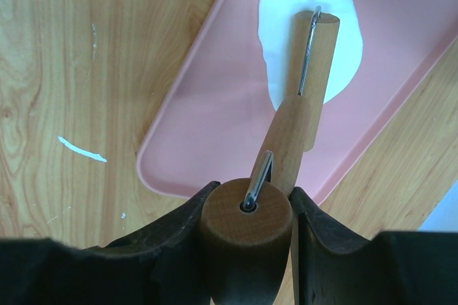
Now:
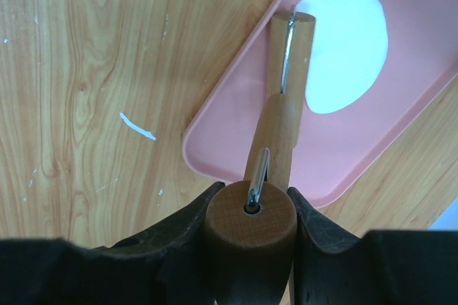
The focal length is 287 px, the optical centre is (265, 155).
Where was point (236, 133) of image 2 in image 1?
[199, 146]
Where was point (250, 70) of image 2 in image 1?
[203, 77]
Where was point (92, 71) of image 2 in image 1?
[15, 94]
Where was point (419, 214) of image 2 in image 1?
[413, 208]
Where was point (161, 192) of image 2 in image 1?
[124, 215]
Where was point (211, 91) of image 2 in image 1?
[160, 104]
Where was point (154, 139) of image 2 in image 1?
[105, 161]
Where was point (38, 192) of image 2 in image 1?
out of view
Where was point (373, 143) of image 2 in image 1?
[354, 141]
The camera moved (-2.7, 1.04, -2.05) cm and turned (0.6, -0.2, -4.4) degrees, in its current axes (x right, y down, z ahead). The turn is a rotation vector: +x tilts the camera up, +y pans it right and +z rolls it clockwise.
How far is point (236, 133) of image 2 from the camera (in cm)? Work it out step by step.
Match in image 1: (199, 146)
Lens distortion: small
Corrected for the turn = (199, 146) rotated by (-0.6, 0.2, 4.4) degrees = (201, 144)
Shift in x = 201 - 236 = -35 px
Pixels from centre = 201 - 265 = -64 px
Depth = (focal length * move right - pixels from centre * move ahead) / shift = (287 * (-2.7) - (-64) * (-2.05)) / (-35) = (-774.9 - 131.2) / (-35) = -906.1 / (-35) = 25.9 cm
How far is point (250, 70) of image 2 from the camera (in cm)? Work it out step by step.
Match in image 1: (203, 77)
Lens distortion: small
Corrected for the turn = (203, 77) rotated by (-0.6, 0.2, 4.4) degrees = (210, 76)
Shift in x = 210 - 250 = -40 px
Pixels from centre = 210 - 265 = -55 px
Depth = (focal length * move right - pixels from centre * move ahead) / shift = (287 * (-2.7) - (-55) * (-2.05)) / (-40) = (-774.9 - 112.75) / (-40) = -887.65 / (-40) = 22.2 cm
